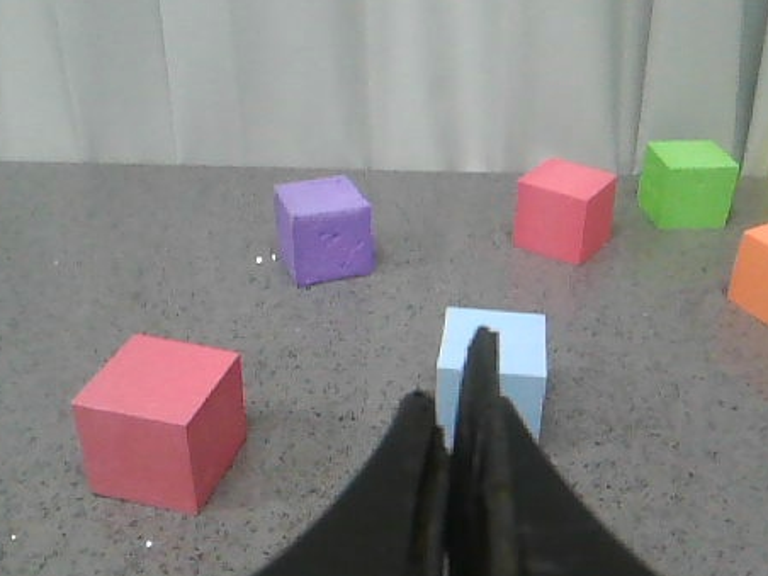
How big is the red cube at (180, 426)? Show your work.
Physical size ≈ 9.2 cm
Edges: (74, 405), (244, 439)
Apparent size = √((244 − 74)² + (439 − 405)²) = 173 px
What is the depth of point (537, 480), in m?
0.093
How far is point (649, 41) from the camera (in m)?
0.750
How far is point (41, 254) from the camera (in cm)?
64.4
